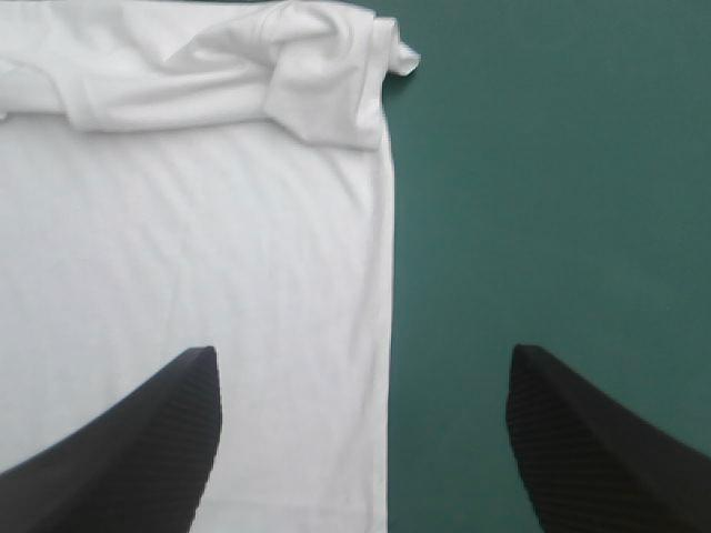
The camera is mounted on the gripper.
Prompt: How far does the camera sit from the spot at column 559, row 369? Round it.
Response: about 11 cm

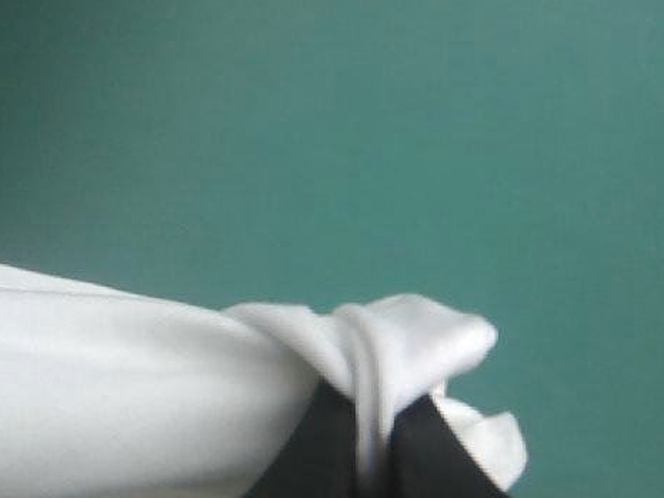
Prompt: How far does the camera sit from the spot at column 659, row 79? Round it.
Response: about 33 cm

